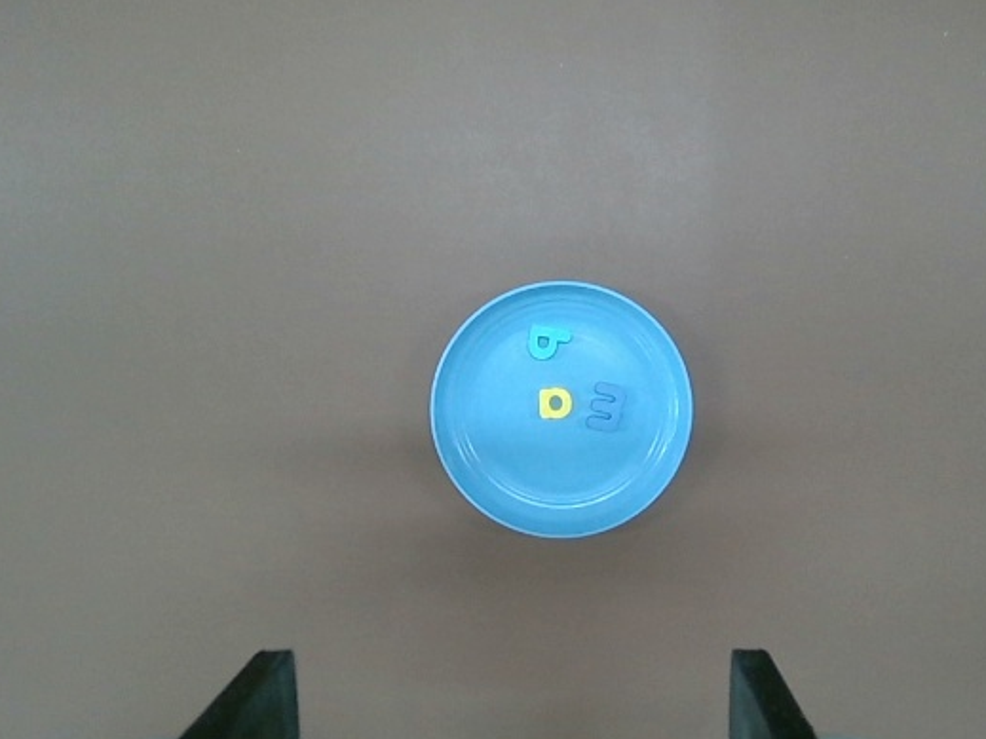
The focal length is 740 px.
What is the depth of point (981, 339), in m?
0.57
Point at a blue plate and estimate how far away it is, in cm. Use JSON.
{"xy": [563, 388], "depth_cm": 57.1}
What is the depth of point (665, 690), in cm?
61.4
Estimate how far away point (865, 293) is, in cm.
56.9
